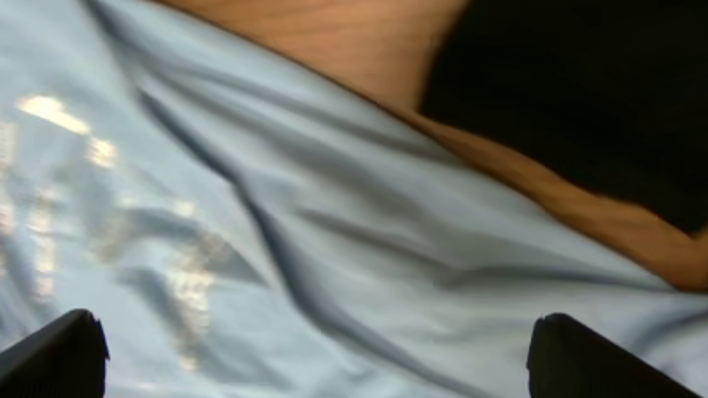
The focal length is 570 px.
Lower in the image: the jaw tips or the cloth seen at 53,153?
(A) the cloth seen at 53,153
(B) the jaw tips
B
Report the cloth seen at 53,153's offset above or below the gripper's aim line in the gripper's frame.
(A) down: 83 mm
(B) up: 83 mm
A
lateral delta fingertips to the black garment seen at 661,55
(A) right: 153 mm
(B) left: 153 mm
A
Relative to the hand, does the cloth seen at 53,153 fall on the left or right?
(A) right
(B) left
B
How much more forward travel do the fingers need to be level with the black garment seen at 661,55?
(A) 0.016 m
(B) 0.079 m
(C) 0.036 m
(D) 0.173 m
D
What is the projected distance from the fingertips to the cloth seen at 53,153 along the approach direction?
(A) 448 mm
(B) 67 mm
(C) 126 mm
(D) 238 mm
D
